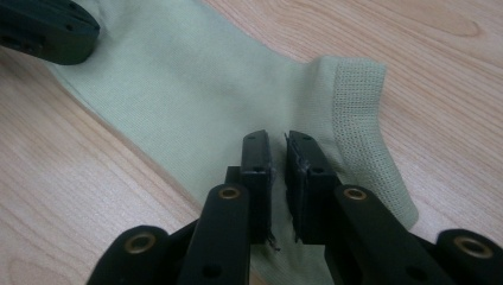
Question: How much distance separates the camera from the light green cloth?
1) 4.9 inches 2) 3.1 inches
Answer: 1)

